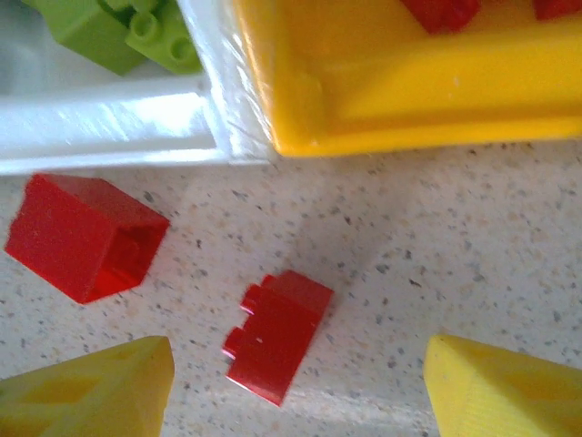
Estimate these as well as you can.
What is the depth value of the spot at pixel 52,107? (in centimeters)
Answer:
approx. 10.3 centimeters
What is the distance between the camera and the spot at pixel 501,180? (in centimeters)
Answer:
approx. 11.6 centimeters
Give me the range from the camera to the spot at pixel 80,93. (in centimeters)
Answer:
approx. 10.0 centimeters
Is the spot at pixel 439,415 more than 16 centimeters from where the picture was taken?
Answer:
nope
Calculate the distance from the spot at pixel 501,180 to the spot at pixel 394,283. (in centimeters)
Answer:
approx. 4.9 centimeters
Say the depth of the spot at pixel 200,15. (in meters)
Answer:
approx. 0.072 meters
